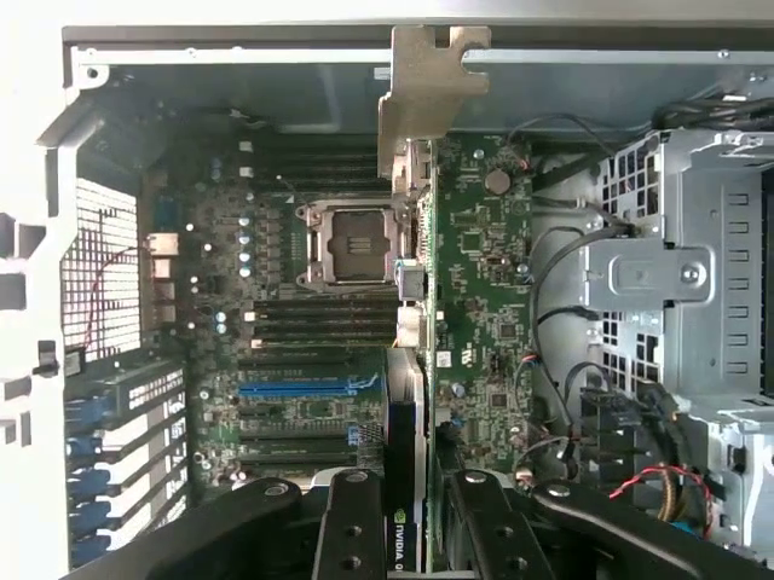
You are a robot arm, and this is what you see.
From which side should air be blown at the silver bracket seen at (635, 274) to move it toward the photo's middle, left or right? right
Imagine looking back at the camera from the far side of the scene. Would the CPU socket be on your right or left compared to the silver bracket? right
